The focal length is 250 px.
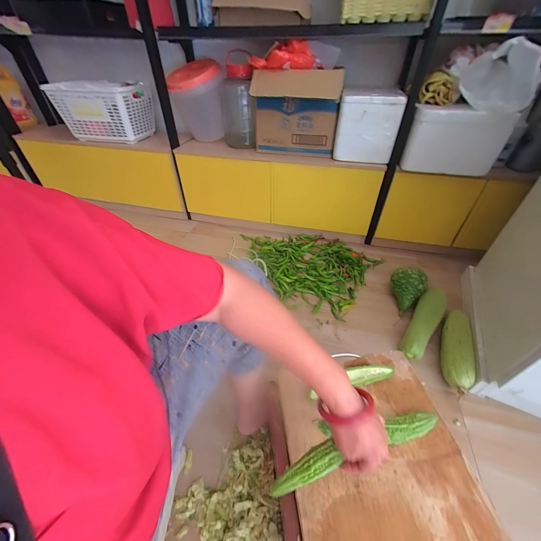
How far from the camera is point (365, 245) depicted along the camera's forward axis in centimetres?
124.6

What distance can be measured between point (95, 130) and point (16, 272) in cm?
144.2

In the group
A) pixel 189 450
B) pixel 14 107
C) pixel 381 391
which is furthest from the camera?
pixel 14 107

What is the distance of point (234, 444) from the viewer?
636mm

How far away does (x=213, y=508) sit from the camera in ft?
1.78

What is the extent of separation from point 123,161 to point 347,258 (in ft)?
4.12

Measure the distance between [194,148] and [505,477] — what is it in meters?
1.58

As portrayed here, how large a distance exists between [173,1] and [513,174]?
5.104 feet

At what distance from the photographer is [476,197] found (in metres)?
0.98

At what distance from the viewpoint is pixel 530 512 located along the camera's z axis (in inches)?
21.07

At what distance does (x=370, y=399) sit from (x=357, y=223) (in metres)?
0.99

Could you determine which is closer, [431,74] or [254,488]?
[254,488]

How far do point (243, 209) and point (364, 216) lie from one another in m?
0.61

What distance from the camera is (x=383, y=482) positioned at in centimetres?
39.8

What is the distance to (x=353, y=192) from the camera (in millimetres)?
1108

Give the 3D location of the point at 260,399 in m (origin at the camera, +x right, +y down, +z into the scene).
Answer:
(-0.027, 0.348, 0.669)

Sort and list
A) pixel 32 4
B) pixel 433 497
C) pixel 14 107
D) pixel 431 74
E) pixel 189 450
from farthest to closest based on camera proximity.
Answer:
pixel 14 107 > pixel 32 4 > pixel 431 74 > pixel 189 450 > pixel 433 497

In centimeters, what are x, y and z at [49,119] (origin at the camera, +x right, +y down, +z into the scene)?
(-133.7, -91.1, 149.8)

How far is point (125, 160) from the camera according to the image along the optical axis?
1309 millimetres

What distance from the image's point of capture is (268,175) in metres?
1.19

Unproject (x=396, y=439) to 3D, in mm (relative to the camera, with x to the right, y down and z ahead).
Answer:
(219, 293, 430)

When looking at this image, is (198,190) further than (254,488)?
Yes
